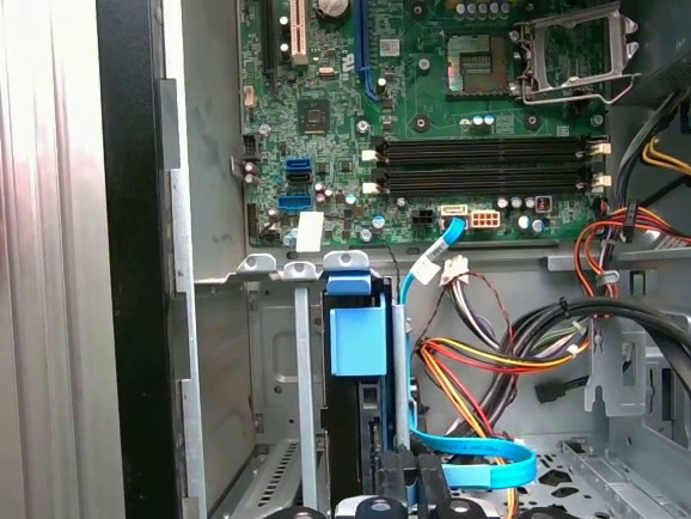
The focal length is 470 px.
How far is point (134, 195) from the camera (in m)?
0.164
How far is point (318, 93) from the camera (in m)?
0.321
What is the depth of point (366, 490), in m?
0.190
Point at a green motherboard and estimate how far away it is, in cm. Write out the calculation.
Location: (386, 124)
Endpoints: (242, 123), (603, 120)
Size in the image = sqrt((603 - 242)^2 + (123 - 120)^2) = 361 px
True size: about 24.6 cm
Distance from the camera = focal length * true size / size in the image = 470 * 24.6 / 361 = 32.0 cm
